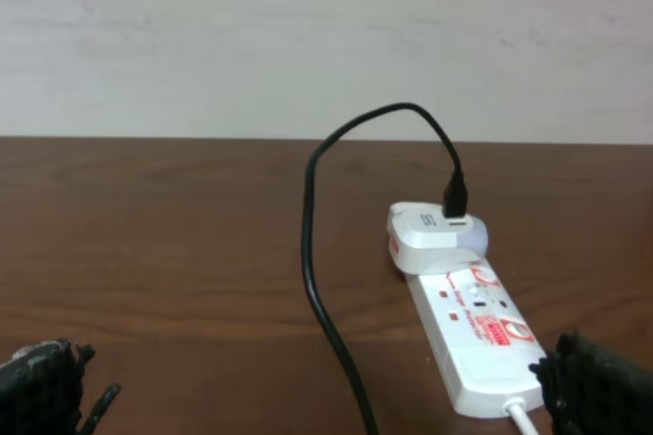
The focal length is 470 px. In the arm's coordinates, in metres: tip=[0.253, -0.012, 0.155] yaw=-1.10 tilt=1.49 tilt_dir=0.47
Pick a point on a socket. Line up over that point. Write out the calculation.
Socket: at (475, 326)
Going straight down, the gripper lands: below the image
Gap right in the image ~ 0.110 m
Gap up in the image ~ 0.162 m
Image right, in the arm's axes = (cos(yaw), sin(yaw)) = (cos(-1.10), sin(-1.10)) = (0.454, -0.891)
Image up, in the arm's axes = (-sin(yaw), cos(yaw)) = (0.891, 0.454)
Move = gap right * image right + gap up * image up = 0.110 * (0.454, -0.891) + 0.162 * (0.891, 0.454) = (0.194, -0.024) m
Target = tip + move = (0.253, -0.012) + (0.194, -0.024) = (0.447, -0.036) m
Distance to move = sqrt(0.194**2 + (-0.024)**2) = 0.195 m
Lined up before moving (within 0.02 m)? 0.195 >= 0.02, so no
